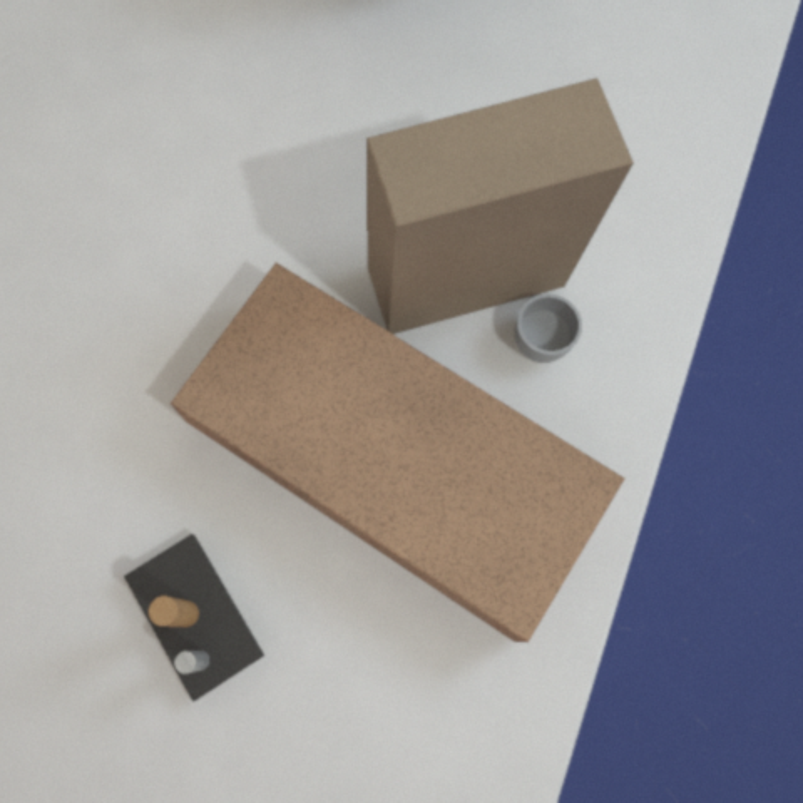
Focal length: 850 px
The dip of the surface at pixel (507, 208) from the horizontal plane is 90 degrees.
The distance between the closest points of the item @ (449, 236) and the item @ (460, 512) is 0.9 centimeters.
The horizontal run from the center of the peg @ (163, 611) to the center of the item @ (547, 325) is 22.5 centimeters.
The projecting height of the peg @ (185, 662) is 3.3 centimeters.
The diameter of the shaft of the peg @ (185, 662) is 0.9 centimeters.
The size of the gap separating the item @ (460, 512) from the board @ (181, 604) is 4.3 centimeters.
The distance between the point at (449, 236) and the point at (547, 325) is 11.4 centimeters.
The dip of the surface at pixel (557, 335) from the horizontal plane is 0 degrees.
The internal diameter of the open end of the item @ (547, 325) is 2.9 centimeters.
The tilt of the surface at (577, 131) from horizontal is 0 degrees.
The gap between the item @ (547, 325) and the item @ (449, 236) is 0.7 centimeters.
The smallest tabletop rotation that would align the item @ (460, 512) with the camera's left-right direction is 33 degrees.
